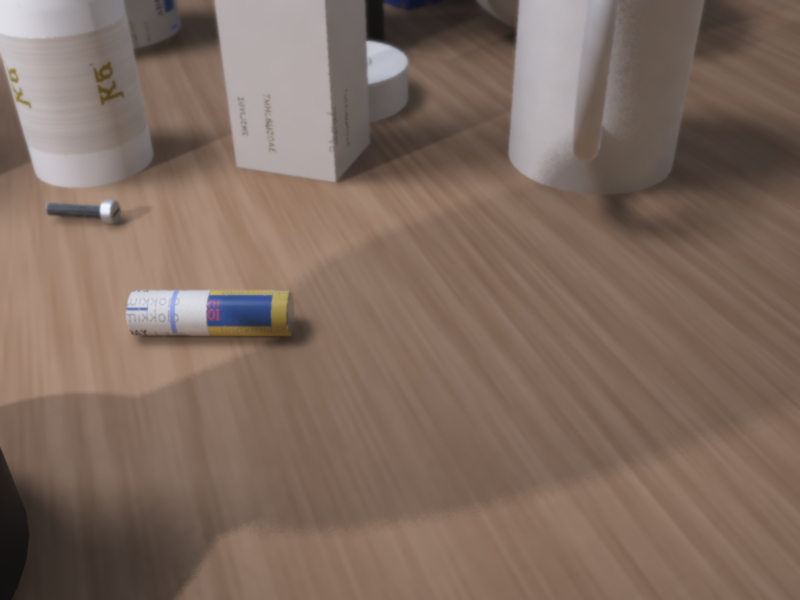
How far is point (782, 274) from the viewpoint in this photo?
29.5 cm

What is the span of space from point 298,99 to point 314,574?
0.20m

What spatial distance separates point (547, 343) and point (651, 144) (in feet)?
0.38

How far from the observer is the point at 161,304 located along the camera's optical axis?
0.26 meters

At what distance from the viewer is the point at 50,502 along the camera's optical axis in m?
0.21

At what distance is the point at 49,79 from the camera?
0.33 meters

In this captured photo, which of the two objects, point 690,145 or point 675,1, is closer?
point 675,1

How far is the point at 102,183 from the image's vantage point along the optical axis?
1.161 feet

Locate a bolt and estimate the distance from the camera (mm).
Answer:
(92, 211), 324 mm

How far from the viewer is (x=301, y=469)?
8.76 inches

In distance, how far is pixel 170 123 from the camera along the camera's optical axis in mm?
405

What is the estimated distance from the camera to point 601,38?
27.4cm

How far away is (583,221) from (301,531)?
17.5 cm

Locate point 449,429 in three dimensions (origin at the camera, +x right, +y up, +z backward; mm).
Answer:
(14, -36, -234)

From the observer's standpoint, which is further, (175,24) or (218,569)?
(175,24)

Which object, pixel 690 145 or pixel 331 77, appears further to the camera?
pixel 690 145

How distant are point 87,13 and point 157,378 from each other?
0.502ft

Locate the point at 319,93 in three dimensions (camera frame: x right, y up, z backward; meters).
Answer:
(-0.031, 0.081, -0.332)
